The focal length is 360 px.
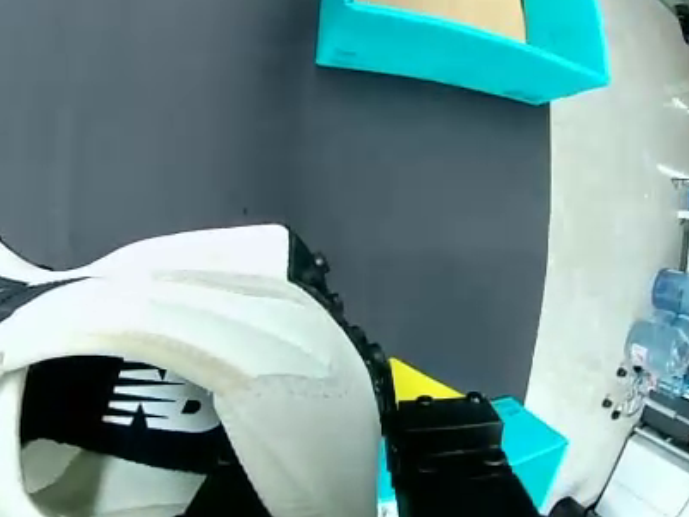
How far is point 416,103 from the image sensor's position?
1.244 ft

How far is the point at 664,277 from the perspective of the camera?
1.59 meters

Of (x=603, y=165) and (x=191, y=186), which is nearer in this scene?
(x=191, y=186)

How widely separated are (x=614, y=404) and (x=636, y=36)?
2.38 metres

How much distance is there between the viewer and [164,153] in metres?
0.33

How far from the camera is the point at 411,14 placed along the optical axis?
22.7 centimetres

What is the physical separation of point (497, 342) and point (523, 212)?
180 mm

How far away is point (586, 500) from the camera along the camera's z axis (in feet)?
6.31

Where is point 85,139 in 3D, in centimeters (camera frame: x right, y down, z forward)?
(-28.9, -12.2, 30.7)

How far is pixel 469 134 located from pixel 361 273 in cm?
21.1

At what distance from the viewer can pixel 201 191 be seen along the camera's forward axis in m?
0.35

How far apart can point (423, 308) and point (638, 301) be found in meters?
2.04

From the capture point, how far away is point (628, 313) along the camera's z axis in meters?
1.61

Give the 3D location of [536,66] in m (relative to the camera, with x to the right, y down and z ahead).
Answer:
(0.187, -0.185, 0.279)

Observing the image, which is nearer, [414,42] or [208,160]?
[414,42]

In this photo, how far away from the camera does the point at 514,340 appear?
0.46 m

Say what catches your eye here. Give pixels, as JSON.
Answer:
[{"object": "shoe", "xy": [136, 323]}]

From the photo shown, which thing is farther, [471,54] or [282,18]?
[282,18]
